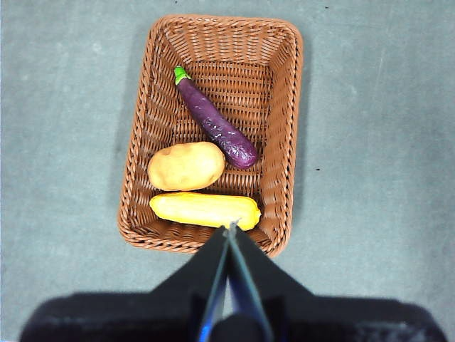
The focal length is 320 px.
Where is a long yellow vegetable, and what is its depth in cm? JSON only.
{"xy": [212, 210], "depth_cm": 37.2}
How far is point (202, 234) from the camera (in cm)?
37.5
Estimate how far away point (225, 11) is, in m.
0.48
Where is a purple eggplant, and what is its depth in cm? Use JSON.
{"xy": [239, 149], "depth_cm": 38.5}
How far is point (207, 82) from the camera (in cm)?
45.5
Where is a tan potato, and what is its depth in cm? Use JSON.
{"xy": [192, 165], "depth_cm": 36.3}
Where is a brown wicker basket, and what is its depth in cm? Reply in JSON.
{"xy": [244, 60], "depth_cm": 45.4}
